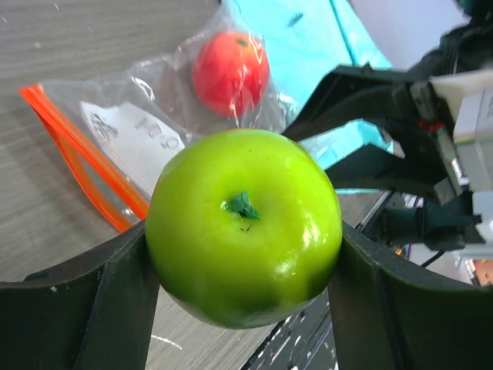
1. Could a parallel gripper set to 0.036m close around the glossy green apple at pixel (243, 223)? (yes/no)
No.
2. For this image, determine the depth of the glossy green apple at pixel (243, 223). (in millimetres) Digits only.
96
